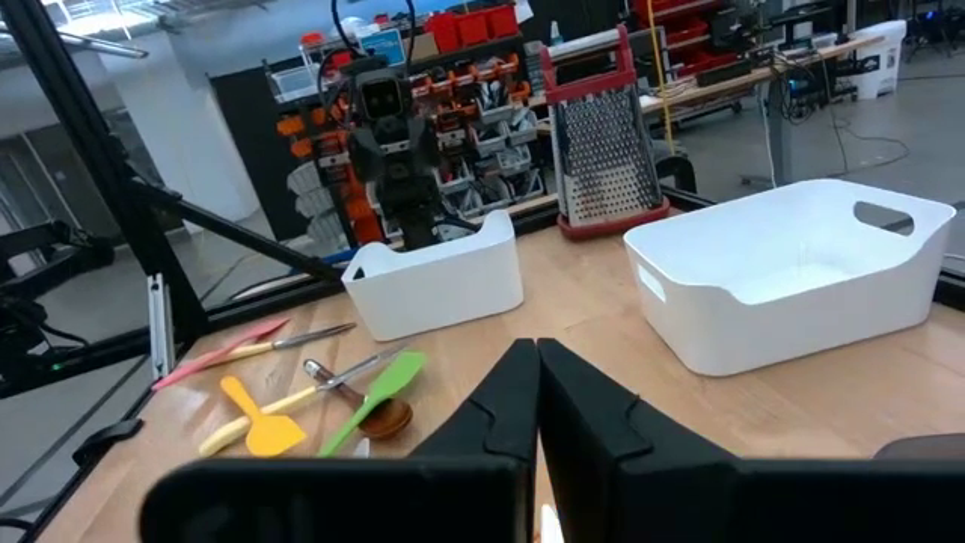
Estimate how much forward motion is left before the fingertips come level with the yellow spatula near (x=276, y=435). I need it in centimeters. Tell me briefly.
Roughly 22.7 cm.
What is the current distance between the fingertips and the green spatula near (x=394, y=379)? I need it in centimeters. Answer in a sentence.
I estimate 35.0 cm.
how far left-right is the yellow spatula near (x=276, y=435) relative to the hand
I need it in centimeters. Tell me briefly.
Just about 17.9 cm left.
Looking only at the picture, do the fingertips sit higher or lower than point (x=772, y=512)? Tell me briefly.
In the picture, the fingertips appear higher than point (x=772, y=512).
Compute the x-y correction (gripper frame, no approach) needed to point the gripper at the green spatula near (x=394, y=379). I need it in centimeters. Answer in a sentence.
To line the gripper up with the green spatula near (x=394, y=379) in its own frame, it should move 9.2 cm left and 18.5 cm down.
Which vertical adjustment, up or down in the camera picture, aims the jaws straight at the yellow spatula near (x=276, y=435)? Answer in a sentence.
It has to go down to point at the yellow spatula near (x=276, y=435).
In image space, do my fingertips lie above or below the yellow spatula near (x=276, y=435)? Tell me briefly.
The fingertips appear above the yellow spatula near (x=276, y=435) in the image.
